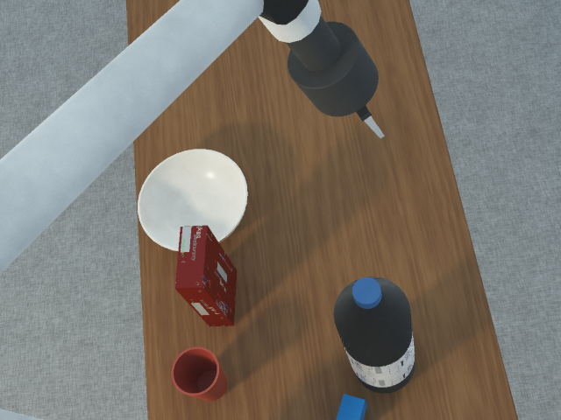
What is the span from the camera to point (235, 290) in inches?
46.69

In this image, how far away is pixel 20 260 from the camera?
2329 millimetres

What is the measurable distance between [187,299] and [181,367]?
0.102m

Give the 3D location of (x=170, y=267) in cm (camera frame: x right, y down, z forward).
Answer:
(-17.2, 9.0, 122.6)

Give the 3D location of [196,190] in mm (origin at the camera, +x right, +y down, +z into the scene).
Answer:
(-136, -32, 1271)

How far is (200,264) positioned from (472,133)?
4.632ft

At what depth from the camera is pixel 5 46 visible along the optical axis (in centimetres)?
269.6

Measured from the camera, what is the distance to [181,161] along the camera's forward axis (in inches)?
49.50

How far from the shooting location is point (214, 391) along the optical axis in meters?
1.070

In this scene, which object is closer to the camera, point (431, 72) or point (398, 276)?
point (398, 276)

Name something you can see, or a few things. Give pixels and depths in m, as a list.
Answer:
- bottle (376, 333): 0.863 m
- box (206, 276): 1.029 m

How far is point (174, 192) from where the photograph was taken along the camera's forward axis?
1269mm

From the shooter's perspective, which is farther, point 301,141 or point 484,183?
point 484,183

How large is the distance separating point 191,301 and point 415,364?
32.2cm

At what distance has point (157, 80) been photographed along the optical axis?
0.533m

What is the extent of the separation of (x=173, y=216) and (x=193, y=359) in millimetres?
261

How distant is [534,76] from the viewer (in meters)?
2.282
